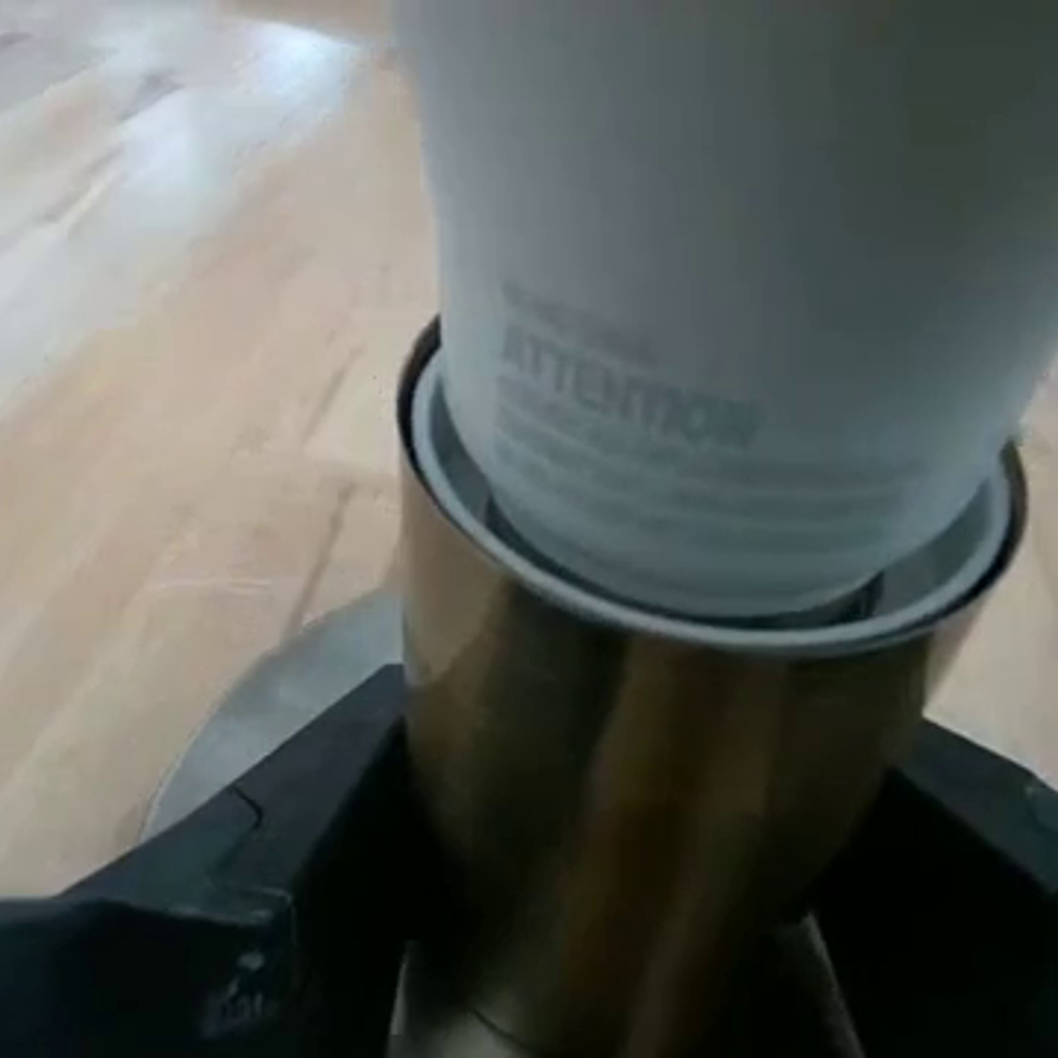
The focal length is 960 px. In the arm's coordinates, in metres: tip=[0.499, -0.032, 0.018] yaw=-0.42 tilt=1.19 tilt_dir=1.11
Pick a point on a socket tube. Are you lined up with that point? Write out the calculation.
Socket tube: pixel (662, 794)
Spot straight below the gripper: (578, 830)
Offset right in the picture ≈ -0.004 m
Offset up in the picture ≈ -0.033 m (measured in the arm's xy plane; from this camera angle, the point appears above the landing spot)
Picture right, in the arm's axes = (cos(yaw), sin(yaw)) = (cos(-0.42), sin(-0.42)) = (0.913, -0.408)
Picture up, in the arm's axes = (-sin(yaw), cos(yaw)) = (0.408, 0.913)
Move = offset right × picture right + offset up × picture up = -0.004 × (0.913, -0.408) + (-0.033) × (0.408, 0.913) = (-0.017, -0.028) m
Target = tip + move = (0.499, -0.032) + (-0.017, -0.028) = (0.482, -0.060) m
Distance to move = √((-0.017)² + (-0.028)²) = 0.033 m
Lined up (within 0.02 m)? 0.033 ≥ 0.02, so no
